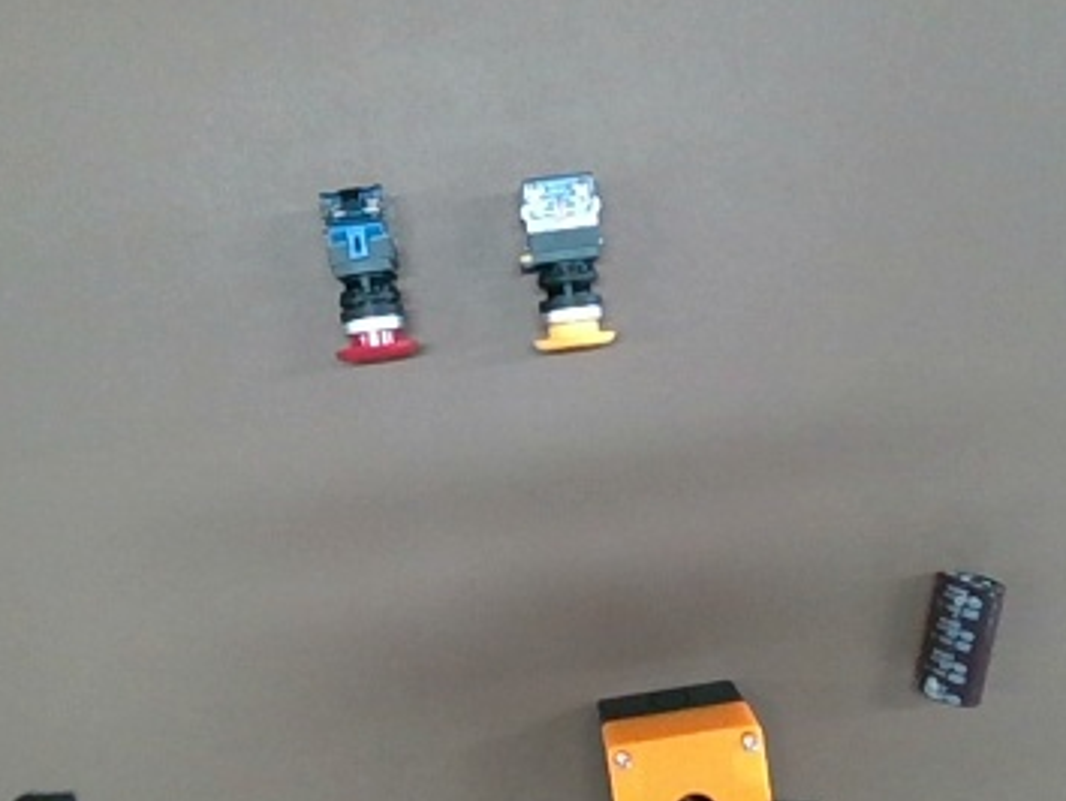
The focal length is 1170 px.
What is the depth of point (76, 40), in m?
0.557
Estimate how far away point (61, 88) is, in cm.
56.0
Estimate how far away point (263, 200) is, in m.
0.566
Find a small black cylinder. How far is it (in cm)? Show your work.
Location: (962, 639)
Edges: (945, 702), (972, 572)
Size in pixels = √((972 - 945)² + (702 - 572)²) = 133 px
Physical size ≈ 6.5 cm
Distance from the camera = focal length × physical size / size in pixels = 1170 × 6.5 / 133 = 57.2 cm
